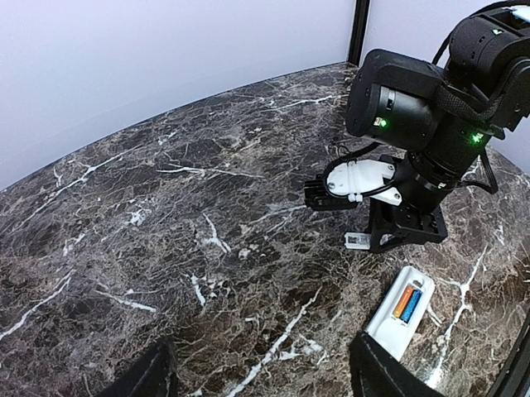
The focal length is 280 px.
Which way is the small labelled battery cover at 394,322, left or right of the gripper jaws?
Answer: Hmm, right.
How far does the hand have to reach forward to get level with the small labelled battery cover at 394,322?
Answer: 11.5 centimeters or so.
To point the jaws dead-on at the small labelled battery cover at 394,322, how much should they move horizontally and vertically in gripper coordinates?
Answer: Move 13.6 centimeters right and 13.0 centimeters down.
